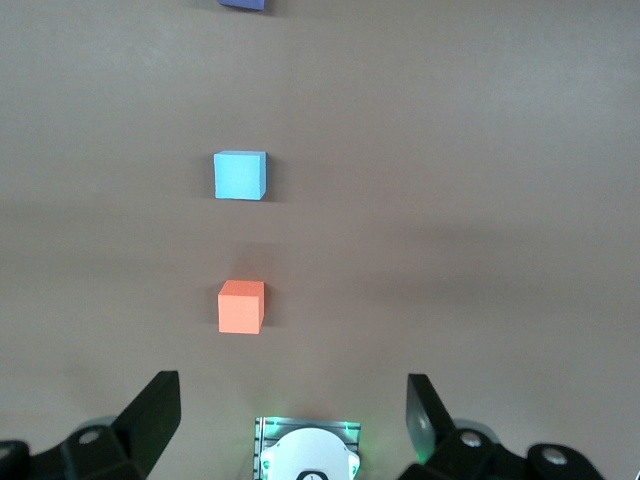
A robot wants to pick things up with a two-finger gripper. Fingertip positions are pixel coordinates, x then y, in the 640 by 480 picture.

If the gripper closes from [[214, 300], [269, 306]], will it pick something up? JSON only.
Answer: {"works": true}

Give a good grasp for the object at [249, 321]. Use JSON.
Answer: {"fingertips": [[216, 303], [268, 306]]}

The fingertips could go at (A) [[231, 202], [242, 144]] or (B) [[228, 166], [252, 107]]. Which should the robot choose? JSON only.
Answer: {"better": "A", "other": "finger_hits_object"}

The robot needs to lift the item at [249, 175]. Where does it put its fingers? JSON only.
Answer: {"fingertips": [[212, 173], [270, 175]]}

